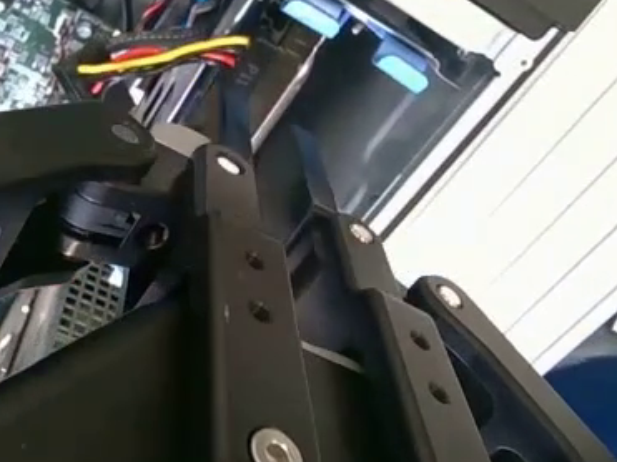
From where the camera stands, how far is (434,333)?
0.099m

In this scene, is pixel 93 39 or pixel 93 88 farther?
pixel 93 39

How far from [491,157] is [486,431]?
32.0 centimetres

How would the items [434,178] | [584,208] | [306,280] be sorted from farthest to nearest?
[584,208]
[434,178]
[306,280]

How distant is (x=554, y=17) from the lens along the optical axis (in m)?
0.173

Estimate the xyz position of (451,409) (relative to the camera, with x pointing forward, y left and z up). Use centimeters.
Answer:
(8.5, -1.7, -2.2)

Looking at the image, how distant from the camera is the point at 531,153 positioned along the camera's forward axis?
0.407 meters

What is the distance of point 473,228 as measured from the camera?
1.433ft

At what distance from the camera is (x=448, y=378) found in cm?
9.1

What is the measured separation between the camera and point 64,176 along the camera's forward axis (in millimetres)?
90

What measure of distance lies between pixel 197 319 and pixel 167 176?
0.035 metres

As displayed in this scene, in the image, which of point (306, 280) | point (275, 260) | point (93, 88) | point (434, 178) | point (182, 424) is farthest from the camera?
point (434, 178)

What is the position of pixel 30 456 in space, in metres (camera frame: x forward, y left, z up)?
(0.060, 0.026, -0.021)

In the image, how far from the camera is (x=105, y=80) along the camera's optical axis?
176 millimetres

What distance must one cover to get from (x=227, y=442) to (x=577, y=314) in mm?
480

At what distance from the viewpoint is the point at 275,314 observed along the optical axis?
85mm

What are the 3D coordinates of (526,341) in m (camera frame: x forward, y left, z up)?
(0.507, -0.156, -0.079)

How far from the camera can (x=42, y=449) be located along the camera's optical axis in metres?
0.062

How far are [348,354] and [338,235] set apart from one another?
25mm

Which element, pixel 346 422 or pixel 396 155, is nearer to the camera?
pixel 346 422

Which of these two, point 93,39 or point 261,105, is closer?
point 261,105

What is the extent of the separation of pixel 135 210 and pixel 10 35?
9.88 inches
